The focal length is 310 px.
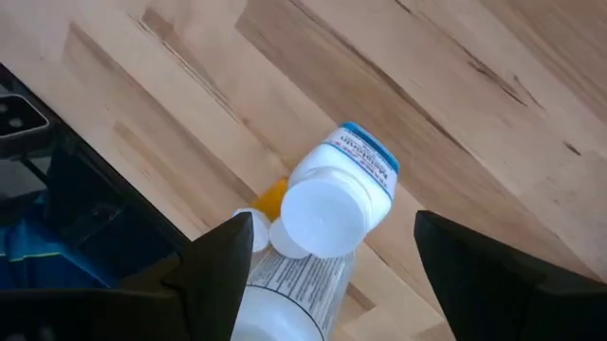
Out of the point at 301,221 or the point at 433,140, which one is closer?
the point at 301,221

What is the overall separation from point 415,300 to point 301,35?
205 mm

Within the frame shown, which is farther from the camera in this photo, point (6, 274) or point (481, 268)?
point (6, 274)

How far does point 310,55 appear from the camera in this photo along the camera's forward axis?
0.628ft

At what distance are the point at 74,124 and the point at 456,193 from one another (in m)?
0.330

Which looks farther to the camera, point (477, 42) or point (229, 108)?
point (229, 108)

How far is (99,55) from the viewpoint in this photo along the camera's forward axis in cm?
24.8

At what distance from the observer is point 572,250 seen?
18.2 centimetres

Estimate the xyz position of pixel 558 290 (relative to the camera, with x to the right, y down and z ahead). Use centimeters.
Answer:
(4.4, 2.1, 5.4)

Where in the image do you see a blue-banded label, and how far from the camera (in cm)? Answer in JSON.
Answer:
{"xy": [363, 155], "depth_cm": 13.6}

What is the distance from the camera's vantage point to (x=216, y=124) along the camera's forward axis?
23.3 centimetres

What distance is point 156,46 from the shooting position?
0.741 ft

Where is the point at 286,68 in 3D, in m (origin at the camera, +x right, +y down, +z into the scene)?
(-0.015, -0.066, 0.199)

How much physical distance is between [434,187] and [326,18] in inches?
4.83

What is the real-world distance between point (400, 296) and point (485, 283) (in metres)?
0.180

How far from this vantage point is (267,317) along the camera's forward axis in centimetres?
14.4

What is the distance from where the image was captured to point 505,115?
168 mm

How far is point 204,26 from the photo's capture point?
8.15 inches

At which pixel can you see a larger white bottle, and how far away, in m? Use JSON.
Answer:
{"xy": [288, 283], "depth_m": 0.160}
